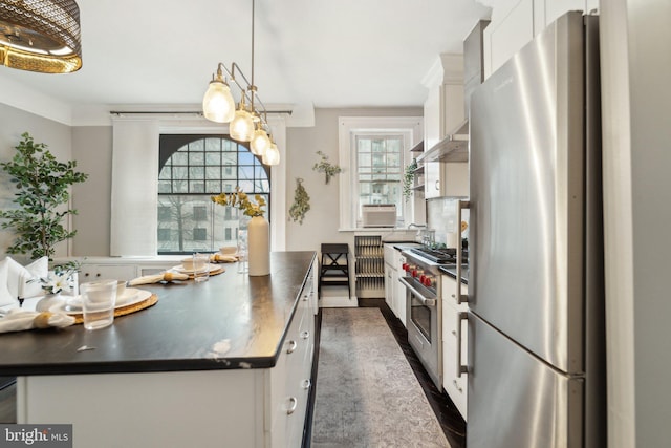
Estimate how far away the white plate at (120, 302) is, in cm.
99.9
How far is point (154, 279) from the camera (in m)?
1.412
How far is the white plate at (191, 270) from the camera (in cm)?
161.9
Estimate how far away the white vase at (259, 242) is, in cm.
154.0
